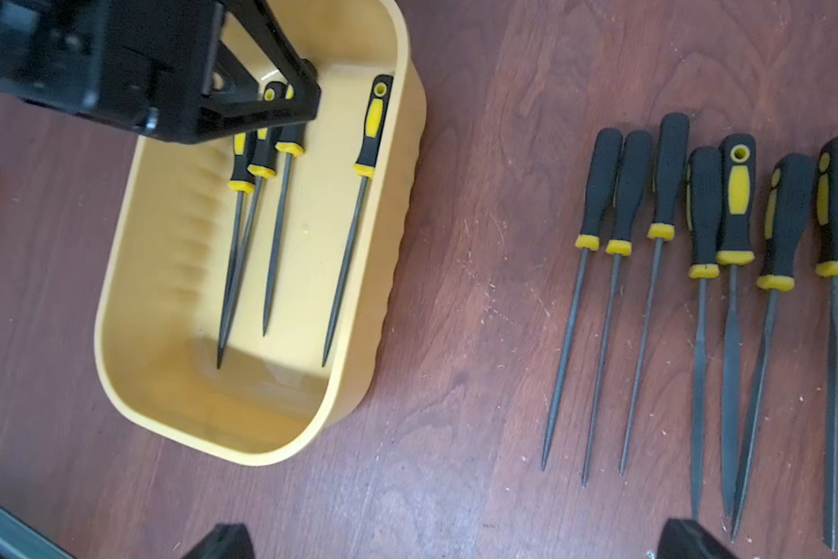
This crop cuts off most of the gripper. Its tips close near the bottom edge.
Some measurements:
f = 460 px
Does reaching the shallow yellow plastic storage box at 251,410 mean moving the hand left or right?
My answer: left.
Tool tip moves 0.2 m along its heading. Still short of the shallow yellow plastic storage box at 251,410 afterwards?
no
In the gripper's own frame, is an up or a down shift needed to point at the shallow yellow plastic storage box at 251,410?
Move the gripper down.
